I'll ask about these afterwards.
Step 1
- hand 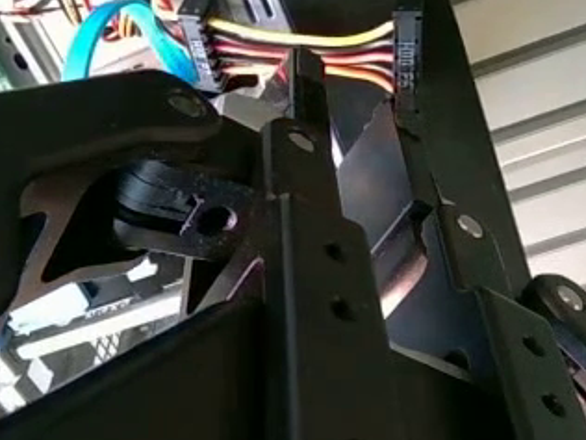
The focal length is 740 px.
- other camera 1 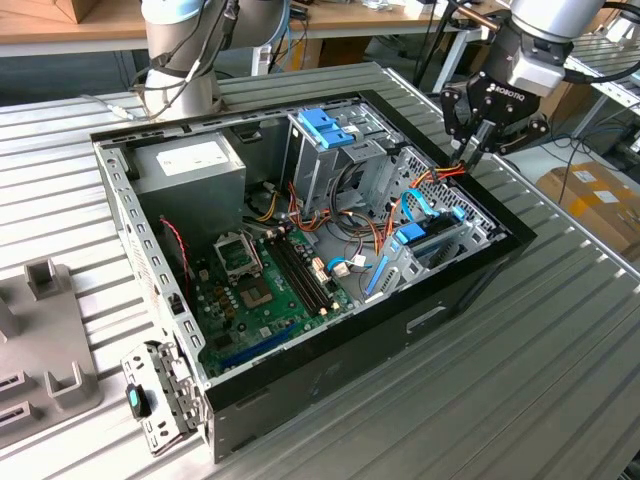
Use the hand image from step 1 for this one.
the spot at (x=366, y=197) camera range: 0.142 m
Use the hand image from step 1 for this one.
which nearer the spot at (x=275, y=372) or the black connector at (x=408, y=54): the spot at (x=275, y=372)
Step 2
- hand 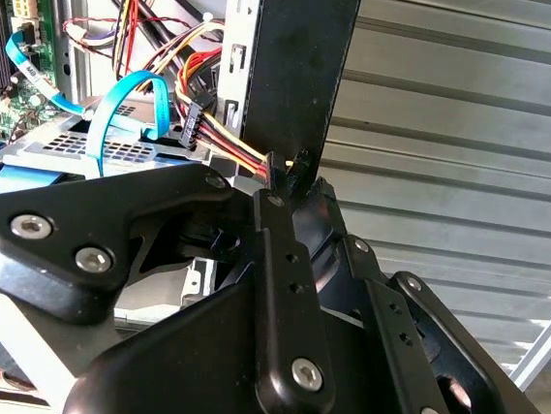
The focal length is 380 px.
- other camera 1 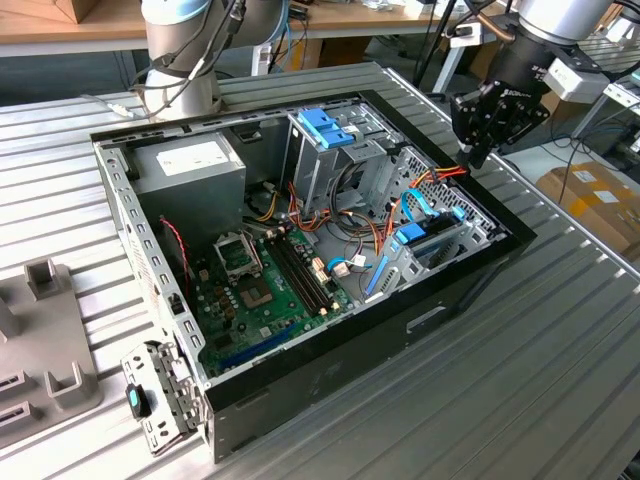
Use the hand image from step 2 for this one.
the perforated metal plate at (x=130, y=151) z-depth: 0.222 m
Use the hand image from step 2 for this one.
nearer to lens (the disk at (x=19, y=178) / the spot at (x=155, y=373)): the spot at (x=155, y=373)
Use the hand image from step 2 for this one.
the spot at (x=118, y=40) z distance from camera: 0.231 m
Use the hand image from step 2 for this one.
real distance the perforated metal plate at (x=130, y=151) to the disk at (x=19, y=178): 0.059 m
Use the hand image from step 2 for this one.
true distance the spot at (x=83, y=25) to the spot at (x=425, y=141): 0.301 m
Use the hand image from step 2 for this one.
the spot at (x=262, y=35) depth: 0.145 m
